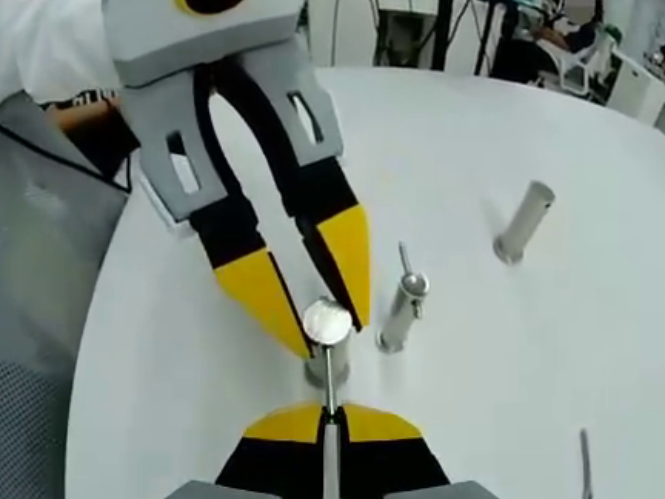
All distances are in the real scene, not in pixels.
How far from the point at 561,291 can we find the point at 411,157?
0.593 feet

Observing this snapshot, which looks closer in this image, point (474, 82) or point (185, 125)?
point (185, 125)

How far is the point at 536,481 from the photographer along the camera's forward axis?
125mm

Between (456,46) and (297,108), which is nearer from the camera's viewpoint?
(297,108)

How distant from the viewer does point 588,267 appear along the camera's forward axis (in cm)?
22.1

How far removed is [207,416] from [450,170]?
28.1cm

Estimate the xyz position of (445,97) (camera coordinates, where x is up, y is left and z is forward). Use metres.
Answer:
(0.208, -0.156, 0.394)

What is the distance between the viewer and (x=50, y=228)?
18.8cm

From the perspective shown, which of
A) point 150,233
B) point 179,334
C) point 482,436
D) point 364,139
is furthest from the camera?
point 364,139

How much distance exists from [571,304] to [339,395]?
0.188 meters

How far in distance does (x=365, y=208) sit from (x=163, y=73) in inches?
7.13

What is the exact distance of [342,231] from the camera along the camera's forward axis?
12.2 cm

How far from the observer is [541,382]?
0.539 feet

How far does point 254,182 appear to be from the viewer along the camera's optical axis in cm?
27.3

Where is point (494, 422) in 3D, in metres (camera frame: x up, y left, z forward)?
(-0.098, -0.095, 0.152)

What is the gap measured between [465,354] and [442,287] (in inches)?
1.94

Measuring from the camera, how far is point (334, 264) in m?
0.123

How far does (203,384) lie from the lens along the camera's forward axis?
166mm

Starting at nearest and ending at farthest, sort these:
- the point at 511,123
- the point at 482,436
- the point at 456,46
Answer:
the point at 482,436 → the point at 511,123 → the point at 456,46

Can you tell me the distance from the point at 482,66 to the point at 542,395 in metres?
2.134

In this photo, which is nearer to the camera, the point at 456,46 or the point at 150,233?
the point at 150,233

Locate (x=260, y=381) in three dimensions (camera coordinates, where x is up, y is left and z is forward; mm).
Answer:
(-74, 40, 169)

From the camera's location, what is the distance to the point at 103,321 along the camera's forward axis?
0.186 m
